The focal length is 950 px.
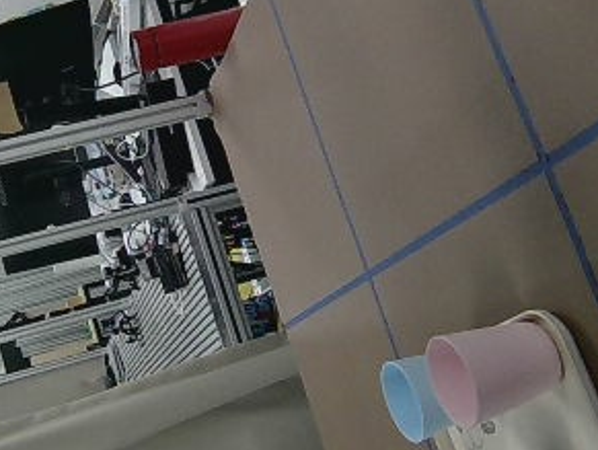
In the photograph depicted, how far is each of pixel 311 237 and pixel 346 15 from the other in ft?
1.18

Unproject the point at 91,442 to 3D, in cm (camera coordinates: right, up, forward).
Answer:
(-42.2, -44.6, 190.5)

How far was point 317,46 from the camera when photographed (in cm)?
107.7

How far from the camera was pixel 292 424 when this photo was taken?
80.10 inches

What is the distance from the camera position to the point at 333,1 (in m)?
1.00

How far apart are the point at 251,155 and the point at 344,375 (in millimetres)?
353

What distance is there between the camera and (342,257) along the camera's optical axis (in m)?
1.18

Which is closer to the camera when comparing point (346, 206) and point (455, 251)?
point (455, 251)

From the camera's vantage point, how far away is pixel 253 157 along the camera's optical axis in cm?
140.1

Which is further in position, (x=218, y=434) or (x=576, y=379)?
(x=218, y=434)

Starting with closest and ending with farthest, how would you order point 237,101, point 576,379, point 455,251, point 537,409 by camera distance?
point 576,379 → point 537,409 → point 455,251 → point 237,101

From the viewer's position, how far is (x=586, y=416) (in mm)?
768

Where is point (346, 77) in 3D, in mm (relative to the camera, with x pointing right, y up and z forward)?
(49, 158, 1030)

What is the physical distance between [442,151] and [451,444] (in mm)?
332

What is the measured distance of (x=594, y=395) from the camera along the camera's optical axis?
29.74 inches

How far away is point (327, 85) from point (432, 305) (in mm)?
277

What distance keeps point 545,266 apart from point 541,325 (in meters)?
0.05

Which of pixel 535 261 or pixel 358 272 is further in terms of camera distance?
pixel 358 272

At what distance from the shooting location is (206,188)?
82.97 inches

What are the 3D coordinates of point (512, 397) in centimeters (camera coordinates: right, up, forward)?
(16.2, -13.3, 76.5)

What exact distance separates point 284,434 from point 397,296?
3.438 ft

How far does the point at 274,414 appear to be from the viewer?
6.655 ft

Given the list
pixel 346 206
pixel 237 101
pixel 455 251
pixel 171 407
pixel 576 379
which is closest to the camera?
pixel 576 379
